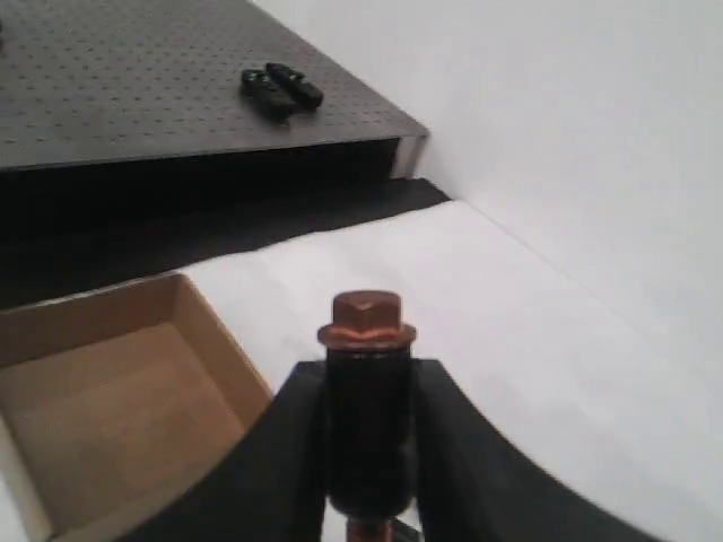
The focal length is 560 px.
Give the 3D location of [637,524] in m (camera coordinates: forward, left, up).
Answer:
(0.436, -0.213, -0.215)

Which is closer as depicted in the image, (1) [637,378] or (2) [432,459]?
(2) [432,459]

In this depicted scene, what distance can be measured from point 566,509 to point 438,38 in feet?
2.31

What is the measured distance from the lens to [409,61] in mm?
742

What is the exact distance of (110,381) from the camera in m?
0.42

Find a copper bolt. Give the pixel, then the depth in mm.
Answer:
[364, 320], 111 mm

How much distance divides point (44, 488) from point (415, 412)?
340 mm

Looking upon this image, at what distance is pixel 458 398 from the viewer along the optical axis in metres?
0.10

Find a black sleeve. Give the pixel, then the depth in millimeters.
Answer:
(367,442), 107 millimeters

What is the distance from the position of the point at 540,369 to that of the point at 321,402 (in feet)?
1.65

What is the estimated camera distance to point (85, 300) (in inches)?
17.27

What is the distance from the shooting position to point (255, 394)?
1.388ft

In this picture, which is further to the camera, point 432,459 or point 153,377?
point 153,377

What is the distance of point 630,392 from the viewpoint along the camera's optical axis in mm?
563

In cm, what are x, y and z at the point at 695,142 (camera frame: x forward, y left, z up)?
(55.7, -32.9, 10.3)

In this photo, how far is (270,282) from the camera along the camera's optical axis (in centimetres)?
56.6

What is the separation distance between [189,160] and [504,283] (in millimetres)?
390

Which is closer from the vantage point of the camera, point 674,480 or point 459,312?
point 674,480

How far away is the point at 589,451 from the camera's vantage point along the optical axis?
48.6 centimetres
